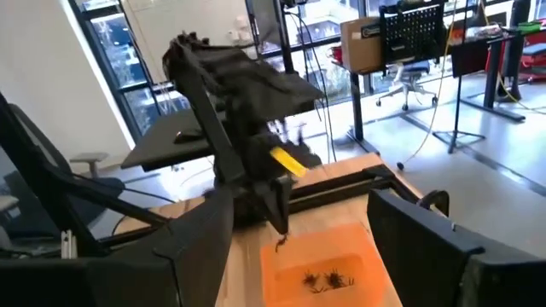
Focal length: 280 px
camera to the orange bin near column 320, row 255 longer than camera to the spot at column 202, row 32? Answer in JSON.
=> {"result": false}
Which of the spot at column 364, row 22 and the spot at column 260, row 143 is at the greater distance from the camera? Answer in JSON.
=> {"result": "spot at column 364, row 22"}
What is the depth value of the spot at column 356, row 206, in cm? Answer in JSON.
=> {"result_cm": 64.3}
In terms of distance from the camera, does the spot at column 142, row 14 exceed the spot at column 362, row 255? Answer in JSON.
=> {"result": true}
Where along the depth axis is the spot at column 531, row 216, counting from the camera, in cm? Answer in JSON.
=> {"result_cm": 157.7}
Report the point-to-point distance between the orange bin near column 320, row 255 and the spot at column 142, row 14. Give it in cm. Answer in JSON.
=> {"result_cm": 304.0}
